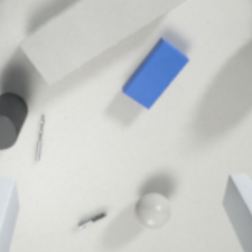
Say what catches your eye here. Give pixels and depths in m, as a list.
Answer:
- cylinder (4, 121): 0.292 m
- block (103, 18): 0.277 m

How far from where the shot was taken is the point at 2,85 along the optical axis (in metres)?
0.33

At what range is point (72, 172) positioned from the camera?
1.239 feet

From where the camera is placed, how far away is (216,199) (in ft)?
1.33

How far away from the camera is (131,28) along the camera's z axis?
11.12 inches
